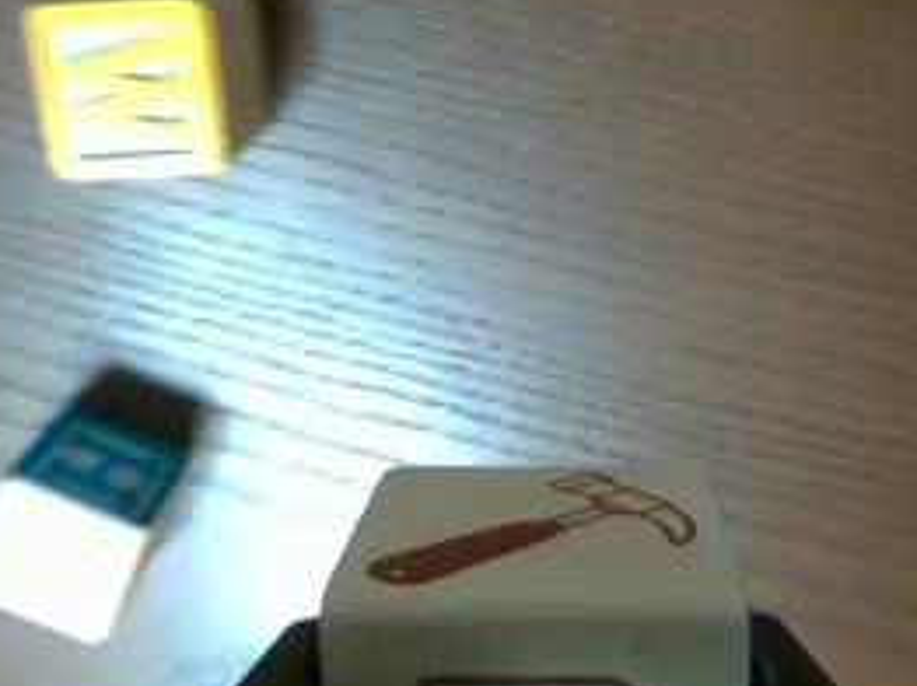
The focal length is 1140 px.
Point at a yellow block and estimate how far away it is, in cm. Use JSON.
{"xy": [134, 75], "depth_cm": 18.8}
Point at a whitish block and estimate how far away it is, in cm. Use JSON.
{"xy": [533, 617], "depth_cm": 8.0}
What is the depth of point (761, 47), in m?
0.210
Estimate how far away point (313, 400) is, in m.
0.243
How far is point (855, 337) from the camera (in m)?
0.230
